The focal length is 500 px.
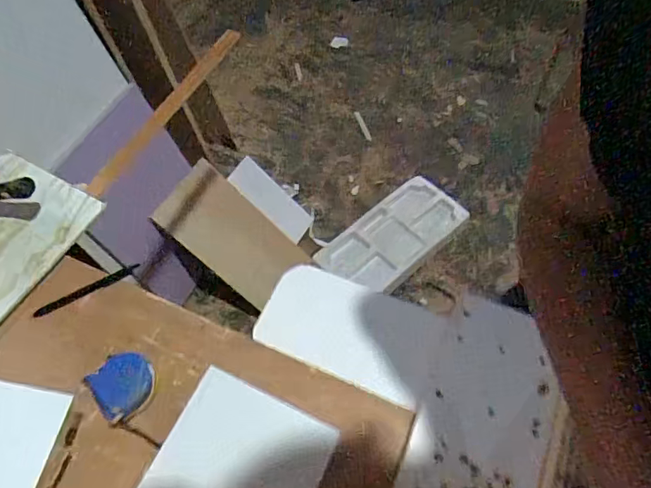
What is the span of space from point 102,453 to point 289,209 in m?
1.116

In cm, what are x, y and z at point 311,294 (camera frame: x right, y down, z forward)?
(-1.7, 6.2, 61.1)

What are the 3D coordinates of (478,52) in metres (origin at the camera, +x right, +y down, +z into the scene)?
(0.581, -0.730, 1.895)

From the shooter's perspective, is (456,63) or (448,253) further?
(456,63)

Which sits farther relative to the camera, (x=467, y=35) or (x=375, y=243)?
(x=467, y=35)

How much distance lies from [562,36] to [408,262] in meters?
1.023

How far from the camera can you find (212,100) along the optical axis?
65.98 inches

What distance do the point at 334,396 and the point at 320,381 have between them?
0.024 meters

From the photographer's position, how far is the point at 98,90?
113.3 cm

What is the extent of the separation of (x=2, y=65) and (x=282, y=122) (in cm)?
96.5

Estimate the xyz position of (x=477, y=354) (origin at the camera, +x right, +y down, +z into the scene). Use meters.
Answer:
(0.168, 0.122, 0.559)

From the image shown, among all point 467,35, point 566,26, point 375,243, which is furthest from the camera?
point 467,35

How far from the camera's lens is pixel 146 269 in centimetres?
131.5

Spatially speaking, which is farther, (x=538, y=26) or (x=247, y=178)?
(x=538, y=26)

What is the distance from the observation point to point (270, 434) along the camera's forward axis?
1.691ft

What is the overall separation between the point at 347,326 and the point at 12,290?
427 mm

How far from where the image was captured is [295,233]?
61.76 inches

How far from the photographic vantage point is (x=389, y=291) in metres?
1.439

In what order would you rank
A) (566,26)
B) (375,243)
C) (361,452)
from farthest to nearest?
(566,26) > (375,243) > (361,452)

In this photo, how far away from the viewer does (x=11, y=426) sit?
0.483 metres

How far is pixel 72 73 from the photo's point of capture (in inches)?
41.59

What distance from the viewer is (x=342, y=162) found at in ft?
5.866

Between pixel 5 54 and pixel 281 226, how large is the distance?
854mm
